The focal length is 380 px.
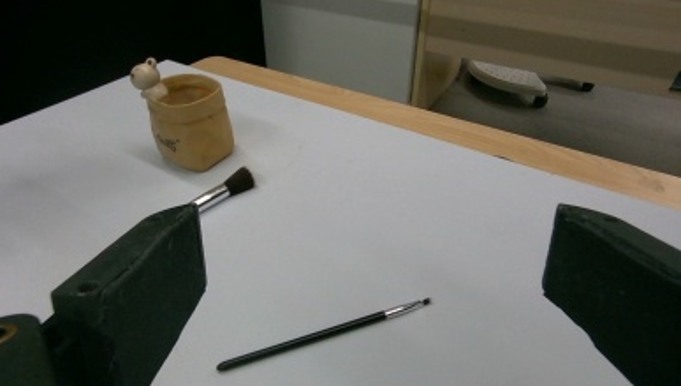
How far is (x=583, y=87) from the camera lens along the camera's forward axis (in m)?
1.900

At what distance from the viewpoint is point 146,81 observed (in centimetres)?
35.5

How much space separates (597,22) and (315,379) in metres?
1.353

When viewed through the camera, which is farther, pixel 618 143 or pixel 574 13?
pixel 618 143

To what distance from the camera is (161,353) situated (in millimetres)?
74

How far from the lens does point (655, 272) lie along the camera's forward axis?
0.066 m

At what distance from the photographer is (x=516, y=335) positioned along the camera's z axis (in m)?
0.253

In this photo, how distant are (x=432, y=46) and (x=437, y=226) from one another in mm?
1300

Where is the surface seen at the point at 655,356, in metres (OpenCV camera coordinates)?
(0.056, 0.029, 0.067)

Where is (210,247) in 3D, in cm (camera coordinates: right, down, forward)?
(-10.8, 4.5, 31.6)

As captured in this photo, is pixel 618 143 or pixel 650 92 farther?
pixel 618 143

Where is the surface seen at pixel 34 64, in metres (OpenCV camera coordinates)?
(-0.807, -0.339, 0.998)

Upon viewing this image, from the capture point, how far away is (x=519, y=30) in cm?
126.6

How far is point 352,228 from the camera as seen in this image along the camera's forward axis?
1.086ft

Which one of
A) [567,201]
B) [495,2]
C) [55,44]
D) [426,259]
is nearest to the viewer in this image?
[426,259]

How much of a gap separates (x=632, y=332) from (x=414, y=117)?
0.465 metres

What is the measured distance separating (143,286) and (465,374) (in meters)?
0.220

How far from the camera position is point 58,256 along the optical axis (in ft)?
1.014

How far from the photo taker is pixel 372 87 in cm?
164.6

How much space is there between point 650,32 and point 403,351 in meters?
1.314

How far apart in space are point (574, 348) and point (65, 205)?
0.434 m

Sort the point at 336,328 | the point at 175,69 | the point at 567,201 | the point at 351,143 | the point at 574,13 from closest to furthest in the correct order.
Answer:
1. the point at 336,328
2. the point at 567,201
3. the point at 351,143
4. the point at 175,69
5. the point at 574,13

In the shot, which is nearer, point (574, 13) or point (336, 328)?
point (336, 328)
